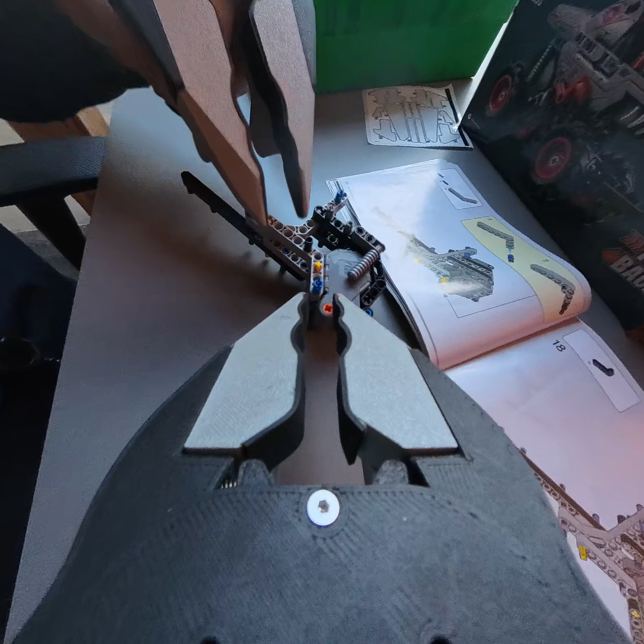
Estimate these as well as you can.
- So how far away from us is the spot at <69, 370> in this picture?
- 6.5 inches from the camera.
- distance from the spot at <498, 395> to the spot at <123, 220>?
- Looks like 11.9 inches.
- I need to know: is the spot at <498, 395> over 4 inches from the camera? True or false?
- true
